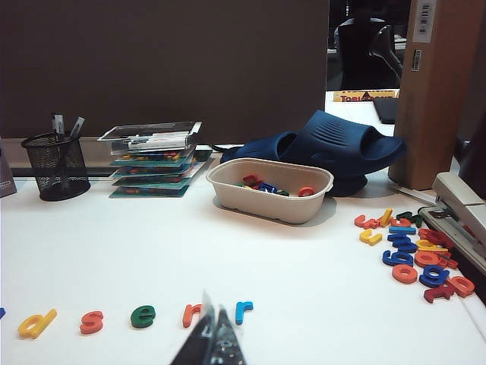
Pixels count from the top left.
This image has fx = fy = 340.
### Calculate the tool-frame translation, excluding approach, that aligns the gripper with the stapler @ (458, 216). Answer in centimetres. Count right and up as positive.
[25.2, -16.8]

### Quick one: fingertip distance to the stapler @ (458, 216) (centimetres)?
40.6

